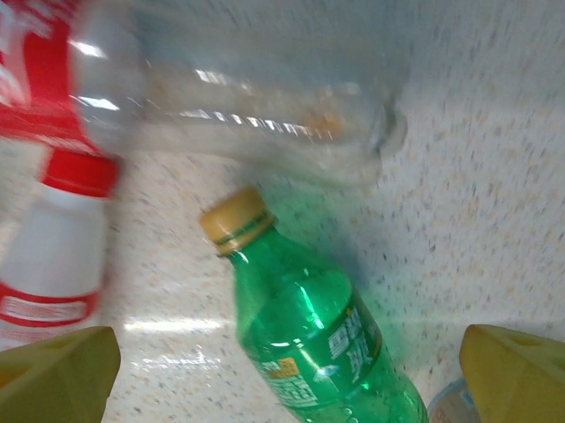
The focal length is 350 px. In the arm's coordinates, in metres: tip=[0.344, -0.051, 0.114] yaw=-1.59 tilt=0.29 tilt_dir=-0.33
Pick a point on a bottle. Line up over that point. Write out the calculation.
Bottle: at (306, 330)
Where the gripper would land: (275, 270)
Error right in the picture ≈ 0.011 m
Error up in the picture ≈ -0.023 m
Picture right, in the arm's axes = (cos(yaw), sin(yaw)) = (cos(-1.59), sin(-1.59)) = (-0.019, -1.000)
Picture up, in the arm's axes = (-sin(yaw), cos(yaw)) = (1.000, -0.019)
Move = error right · picture right + error up · picture up = 0.011 · (-0.019, -1.000) + (-0.023) · (1.000, -0.019) = (-0.023, -0.011) m
New position = tip + move = (0.344, -0.051) + (-0.023, -0.011) = (0.321, -0.062) m
Distance to move = √((-0.023)² + (-0.011)²) = 0.025 m
Lined up before moving (within 0.02 m)? 0.025 ≥ 0.02, so no
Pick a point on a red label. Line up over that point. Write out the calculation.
Red label: at (22, 308)
Where the gripper would land: (275, 270)
Error right in the picture ≈ -0.106 m
Error up in the picture ≈ -0.013 m
Picture right, in the arm's axes = (cos(yaw), sin(yaw)) = (cos(-1.59), sin(-1.59)) = (-0.019, -1.000)
Picture up, in the arm's axes = (-sin(yaw), cos(yaw)) = (1.000, -0.019)
Move = error right · picture right + error up · picture up = -0.106 · (-0.019, -1.000) + (-0.013) · (1.000, -0.019) = (-0.011, 0.106) m
New position = tip + move = (0.344, -0.051) + (-0.011, 0.106) = (0.333, 0.055) m
Distance to move = √((-0.011)² + 0.106²) = 0.107 m
Lined up before moving (within 0.02 m)? 0.107 ≥ 0.02, so no
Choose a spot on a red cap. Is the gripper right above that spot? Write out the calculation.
Red cap: at (79, 174)
Where the gripper would land: (275, 270)
Error right in the picture ≈ -0.085 m
Error up in the picture ≈ 0.042 m
Picture right, in the arm's axes = (cos(yaw), sin(yaw)) = (cos(-1.59), sin(-1.59)) = (-0.019, -1.000)
Picture up, in the arm's axes = (-sin(yaw), cos(yaw)) = (1.000, -0.019)
Move = error right · picture right + error up · picture up = -0.085 · (-0.019, -1.000) + 0.042 · (1.000, -0.019) = (0.044, 0.084) m
New position = tip + move = (0.344, -0.051) + (0.044, 0.084) = (0.388, 0.033) m
Distance to move = √(0.044² + 0.084²) = 0.095 m
Lined up (within 0.02 m)? 0.095 ≥ 0.02, so no
